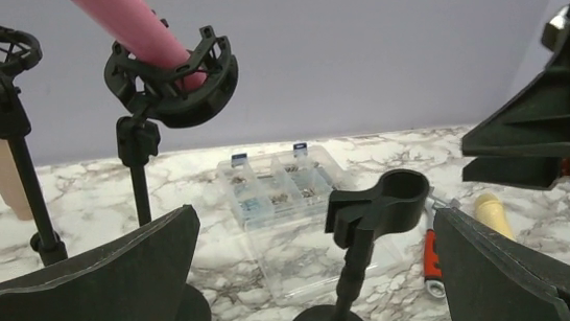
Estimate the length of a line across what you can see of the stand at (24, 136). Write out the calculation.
Real span ≈ 19.3 cm
Endpoints: (11, 30), (41, 260)
Span in the image = √((41 − 11)² + (260 − 30)²) = 232 px
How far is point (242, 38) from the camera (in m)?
0.680
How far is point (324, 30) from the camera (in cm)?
73.5
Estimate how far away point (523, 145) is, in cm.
29.8
